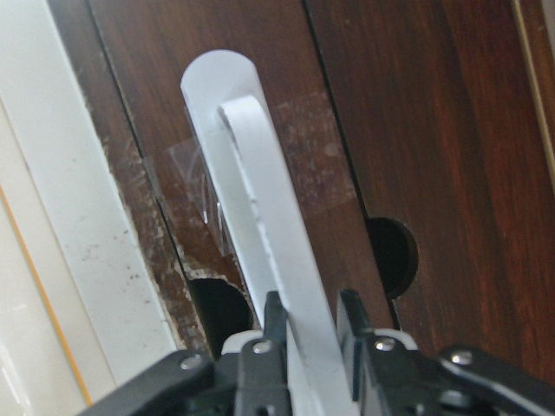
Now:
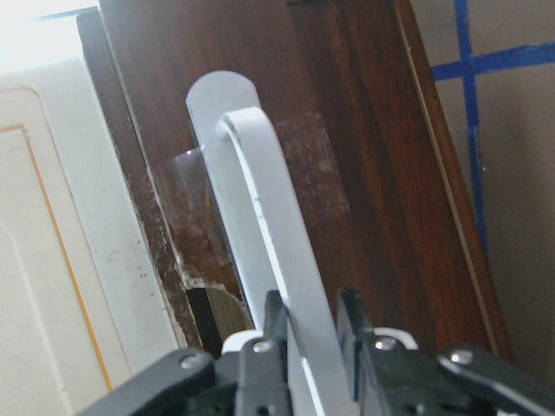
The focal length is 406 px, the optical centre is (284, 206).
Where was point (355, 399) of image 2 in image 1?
moved
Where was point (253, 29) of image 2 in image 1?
out of view
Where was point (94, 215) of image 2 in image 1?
[62, 196]
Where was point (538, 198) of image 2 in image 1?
out of view
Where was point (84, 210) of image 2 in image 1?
[47, 189]
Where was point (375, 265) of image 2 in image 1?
[446, 258]
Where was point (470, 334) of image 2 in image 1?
out of view
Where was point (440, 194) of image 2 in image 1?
[537, 160]
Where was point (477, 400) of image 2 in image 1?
on the gripper
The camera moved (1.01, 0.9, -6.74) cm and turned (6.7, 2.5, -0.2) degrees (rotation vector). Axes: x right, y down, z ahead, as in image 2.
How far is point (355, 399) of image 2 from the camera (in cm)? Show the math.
In image 1: it moved, so can't triangulate
Depth by eye ≈ 12.2 cm
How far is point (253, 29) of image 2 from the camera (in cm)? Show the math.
In image 1: out of view, so can't triangulate
Depth by eye ≈ 24.0 cm
